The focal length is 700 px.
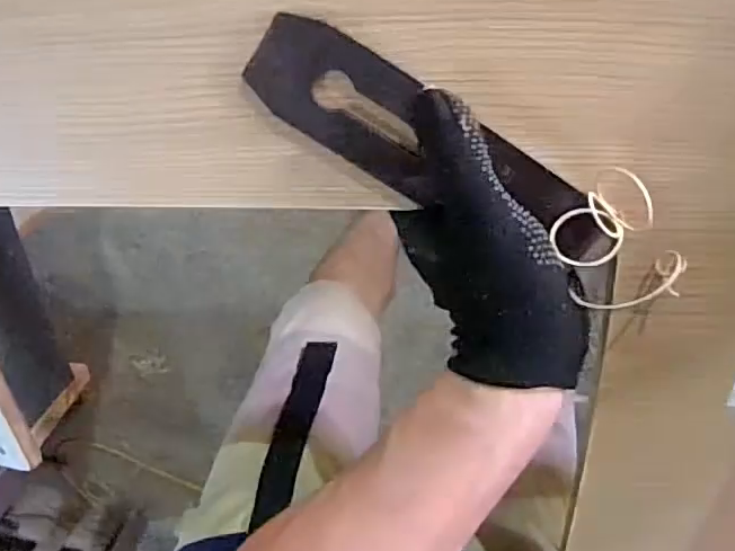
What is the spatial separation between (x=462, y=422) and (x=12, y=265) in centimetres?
38.1

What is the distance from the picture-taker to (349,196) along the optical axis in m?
0.33

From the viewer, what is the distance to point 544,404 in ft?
1.03

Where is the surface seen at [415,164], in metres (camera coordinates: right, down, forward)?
(0.021, -0.050, 0.309)

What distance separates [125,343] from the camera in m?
1.49

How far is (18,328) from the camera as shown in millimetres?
504

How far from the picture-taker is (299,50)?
292 millimetres

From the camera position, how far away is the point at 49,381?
0.55 meters

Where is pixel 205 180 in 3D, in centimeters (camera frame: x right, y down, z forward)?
(-8.1, -4.7, 33.9)

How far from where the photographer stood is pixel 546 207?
30.8 centimetres

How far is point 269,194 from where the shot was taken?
338mm

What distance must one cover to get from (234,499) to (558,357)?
33.9 cm

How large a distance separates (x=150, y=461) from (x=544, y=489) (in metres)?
1.27

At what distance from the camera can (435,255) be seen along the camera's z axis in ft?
1.04

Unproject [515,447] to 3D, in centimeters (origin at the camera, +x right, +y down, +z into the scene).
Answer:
(6.9, 8.1, 31.5)
